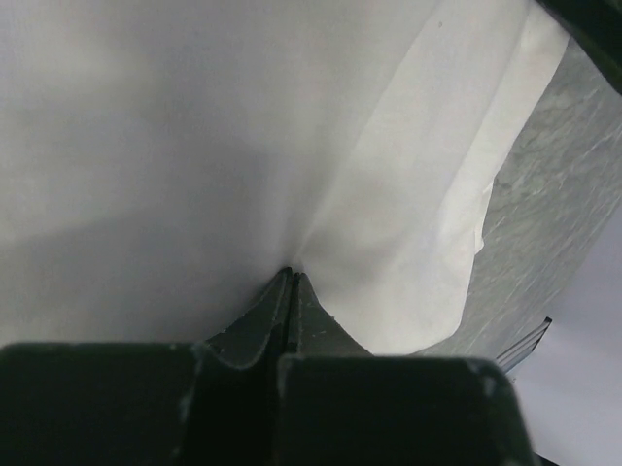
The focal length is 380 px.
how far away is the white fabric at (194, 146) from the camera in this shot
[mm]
I'd estimate 111 mm.
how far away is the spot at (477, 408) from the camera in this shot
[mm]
I'd estimate 31 mm.
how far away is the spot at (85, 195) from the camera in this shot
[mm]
I'd estimate 100 mm.
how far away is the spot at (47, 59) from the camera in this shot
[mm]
I'd estimate 82 mm.
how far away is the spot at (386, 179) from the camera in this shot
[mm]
I'd estimate 164 mm.
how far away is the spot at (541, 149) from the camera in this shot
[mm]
I'd estimate 257 mm.
